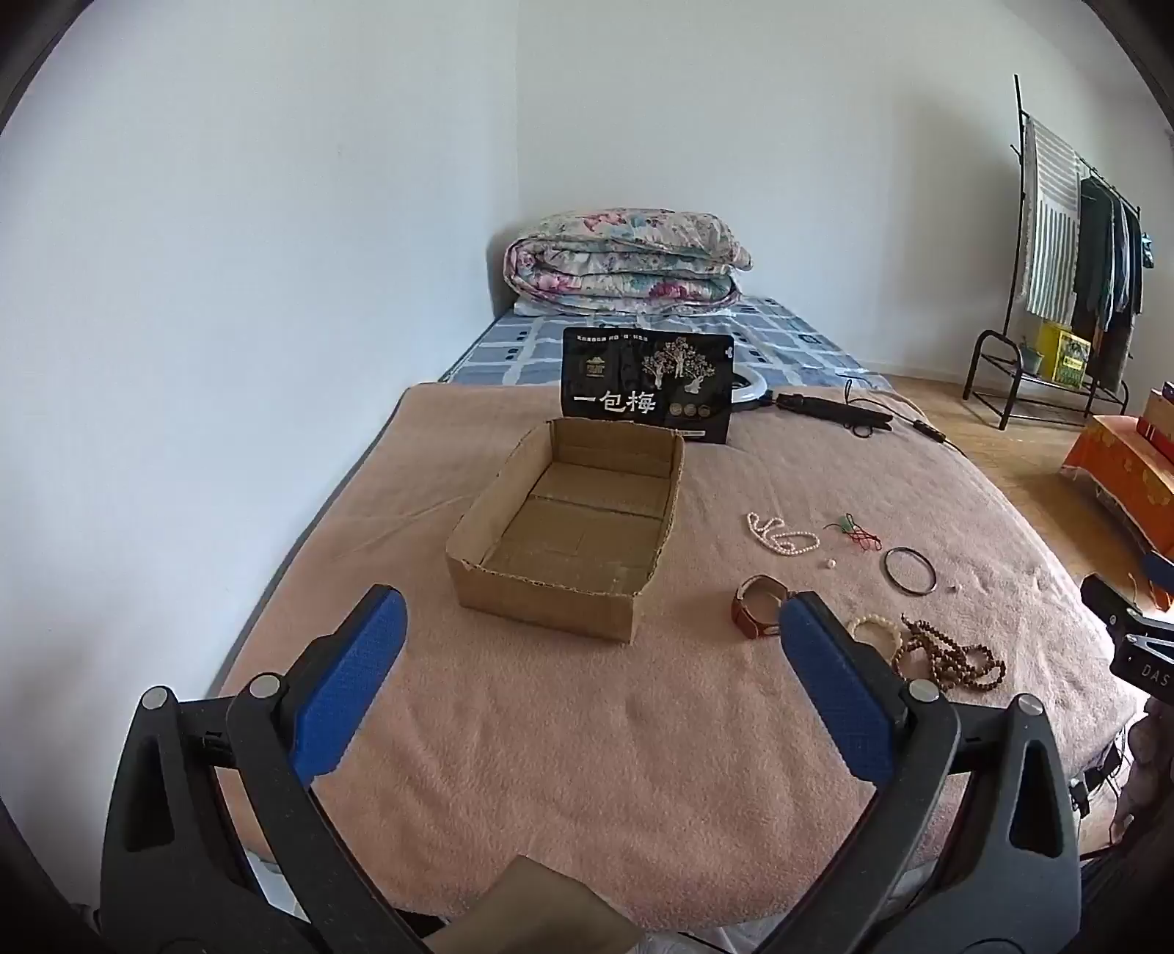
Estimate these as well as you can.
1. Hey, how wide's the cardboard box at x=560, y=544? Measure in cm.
About 18.8 cm across.
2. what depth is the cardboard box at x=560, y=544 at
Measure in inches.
17.5 in or so.
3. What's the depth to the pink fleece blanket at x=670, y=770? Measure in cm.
25.0 cm, roughly.
